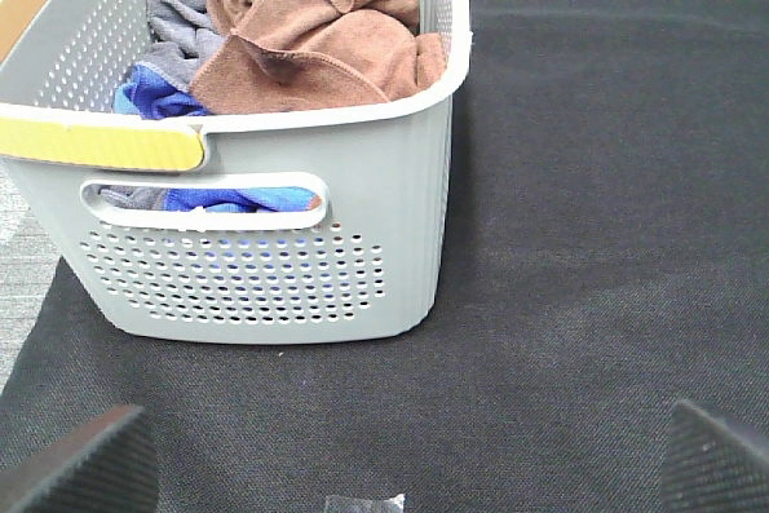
How far from the camera would you say the brown plush towel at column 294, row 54 is? Reply in plain English. The brown plush towel sits about 0.450 m away.
Which way and how far, horizontally and vertically, to line the fingers up with the brown plush towel? Reply in plain English. Translate 0.077 m left and 0.062 m up.
